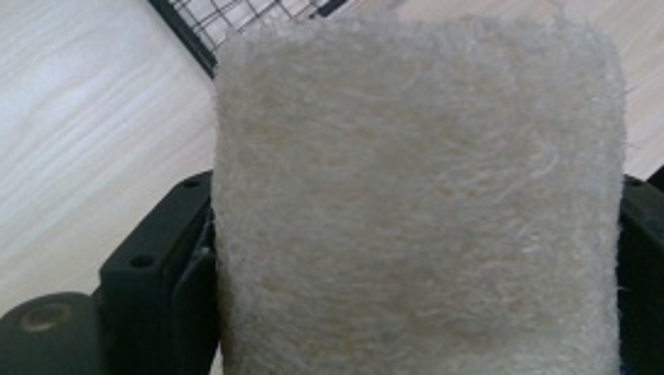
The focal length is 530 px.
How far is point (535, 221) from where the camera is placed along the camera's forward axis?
2.50 inches

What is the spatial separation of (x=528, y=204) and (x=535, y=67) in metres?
0.016

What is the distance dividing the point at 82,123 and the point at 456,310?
23.1 centimetres

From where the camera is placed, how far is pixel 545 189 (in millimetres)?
63

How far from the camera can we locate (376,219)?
0.208 ft

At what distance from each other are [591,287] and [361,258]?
3.0 centimetres

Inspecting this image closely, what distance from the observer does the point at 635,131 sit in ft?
1.080

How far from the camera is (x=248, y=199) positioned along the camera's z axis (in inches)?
2.73

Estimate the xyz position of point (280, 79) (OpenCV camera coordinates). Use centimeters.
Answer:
(-0.6, -1.3, 6.4)

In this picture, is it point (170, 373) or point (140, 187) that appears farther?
point (140, 187)

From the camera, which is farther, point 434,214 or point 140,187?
point 140,187

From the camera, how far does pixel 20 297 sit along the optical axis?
25.7 cm

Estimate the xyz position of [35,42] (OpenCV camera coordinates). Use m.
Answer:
(-0.131, -0.064, 0.238)

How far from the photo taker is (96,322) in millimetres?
67

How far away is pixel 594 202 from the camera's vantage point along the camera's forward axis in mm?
66

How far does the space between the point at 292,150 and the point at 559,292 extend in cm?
3.7

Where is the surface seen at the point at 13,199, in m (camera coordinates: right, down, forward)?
(-0.145, 0.005, 0.248)

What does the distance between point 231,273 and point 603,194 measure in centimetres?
5.0

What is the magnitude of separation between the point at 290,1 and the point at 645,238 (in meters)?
0.222

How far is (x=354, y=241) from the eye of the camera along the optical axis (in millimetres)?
64

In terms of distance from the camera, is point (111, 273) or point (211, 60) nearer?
point (111, 273)
